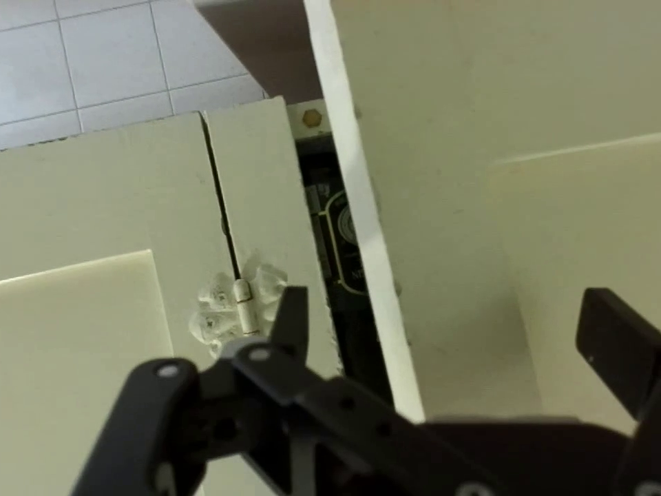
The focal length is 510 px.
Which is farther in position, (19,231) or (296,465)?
(19,231)

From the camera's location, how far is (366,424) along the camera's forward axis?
3.35 inches

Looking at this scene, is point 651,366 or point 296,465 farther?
point 651,366

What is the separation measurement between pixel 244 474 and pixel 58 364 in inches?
4.75

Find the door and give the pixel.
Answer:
[624, 207]

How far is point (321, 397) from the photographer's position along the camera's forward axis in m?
0.092

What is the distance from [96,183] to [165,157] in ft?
0.134

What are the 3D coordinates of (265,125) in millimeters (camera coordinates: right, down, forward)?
(-36, -69, 286)

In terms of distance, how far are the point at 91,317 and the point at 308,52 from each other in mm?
272

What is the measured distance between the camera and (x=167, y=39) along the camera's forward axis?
59.5 centimetres

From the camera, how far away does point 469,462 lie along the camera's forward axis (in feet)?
0.241

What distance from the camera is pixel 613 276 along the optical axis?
0.631 ft

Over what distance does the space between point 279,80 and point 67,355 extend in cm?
28.1

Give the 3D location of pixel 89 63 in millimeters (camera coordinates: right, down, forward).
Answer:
(-279, -214, 596)

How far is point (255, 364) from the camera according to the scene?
111mm

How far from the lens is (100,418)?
28.6cm

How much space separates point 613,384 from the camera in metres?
0.136
